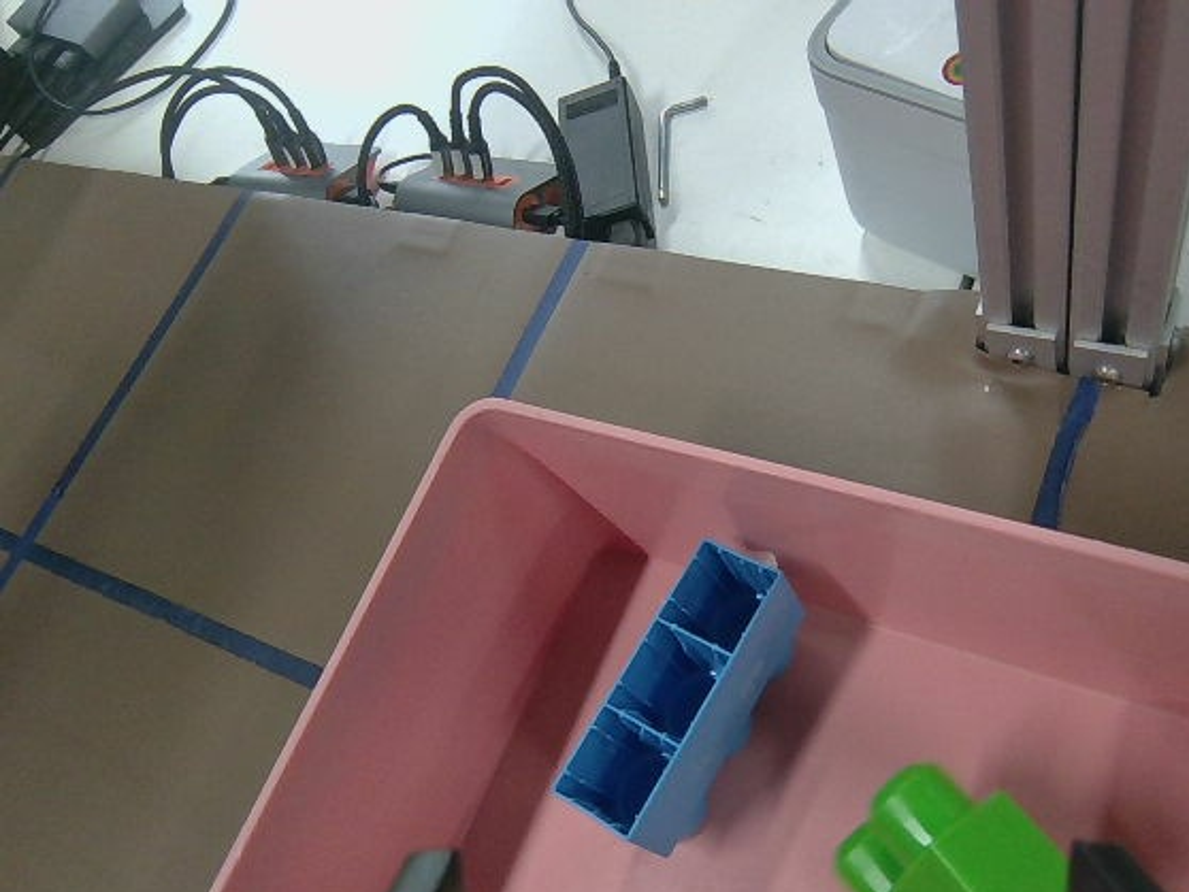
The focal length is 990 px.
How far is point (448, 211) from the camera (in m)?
0.59
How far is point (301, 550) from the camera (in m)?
0.47
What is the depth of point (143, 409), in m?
0.54
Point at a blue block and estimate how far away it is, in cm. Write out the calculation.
Position in the image: (674, 718)
Edges: (613, 829), (771, 566)
Apparent size = sqrt((771 - 613)^2 + (829 - 566)^2) = 307 px
True size: about 9.7 cm
Distance from the camera = focal length * true size / apparent size = 990 * 9.7 / 307 = 31.3 cm
